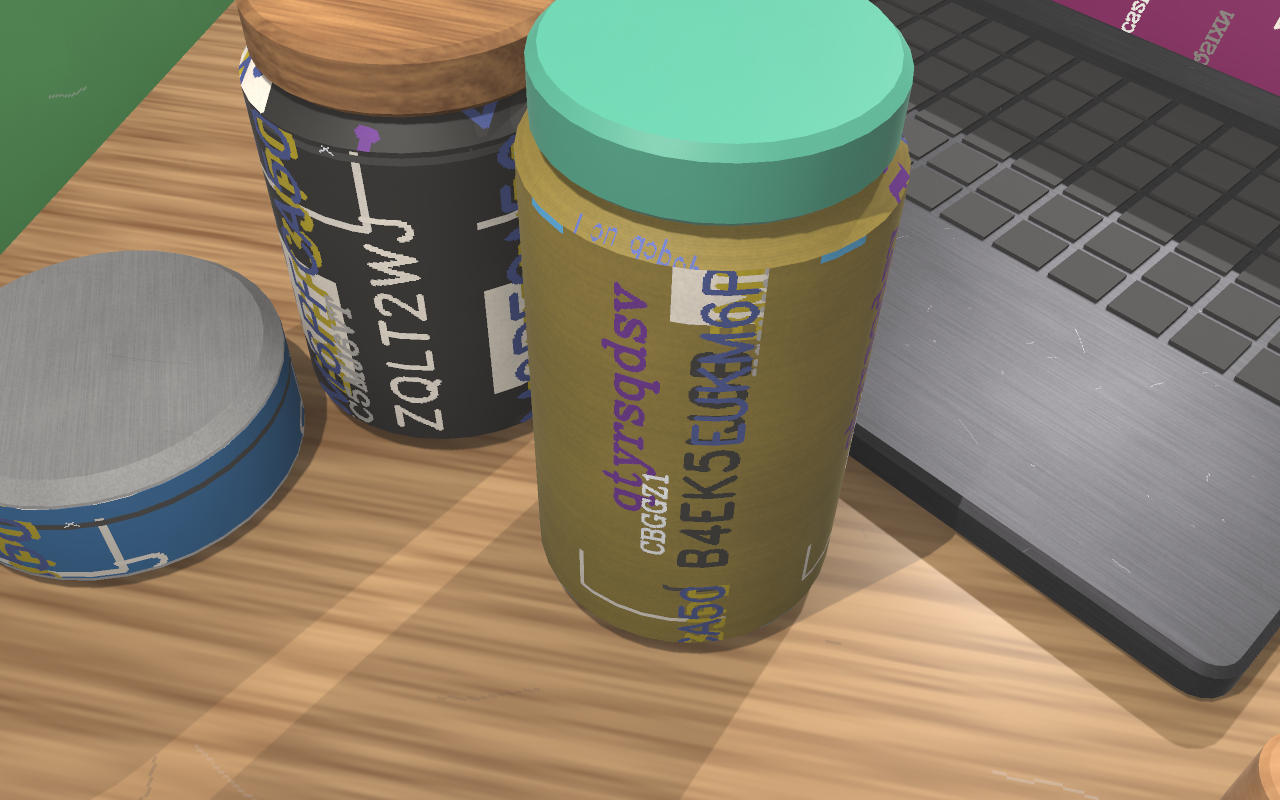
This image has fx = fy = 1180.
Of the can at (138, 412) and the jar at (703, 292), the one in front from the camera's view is the jar.
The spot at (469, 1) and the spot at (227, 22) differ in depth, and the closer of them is the spot at (469, 1).
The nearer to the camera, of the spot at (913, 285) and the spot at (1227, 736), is the spot at (1227, 736).
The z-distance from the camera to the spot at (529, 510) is 29 cm.
